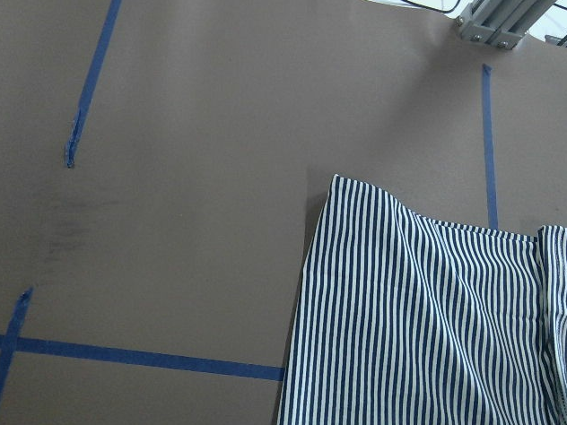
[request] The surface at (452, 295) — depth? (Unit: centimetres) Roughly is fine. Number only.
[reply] 37
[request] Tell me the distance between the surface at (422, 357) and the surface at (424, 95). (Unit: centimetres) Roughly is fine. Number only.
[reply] 26
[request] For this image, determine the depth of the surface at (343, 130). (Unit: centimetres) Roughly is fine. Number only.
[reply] 41
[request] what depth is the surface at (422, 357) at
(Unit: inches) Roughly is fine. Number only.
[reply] 14
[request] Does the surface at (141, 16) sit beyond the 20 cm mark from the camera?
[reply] Yes.
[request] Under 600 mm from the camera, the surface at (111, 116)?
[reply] Yes.
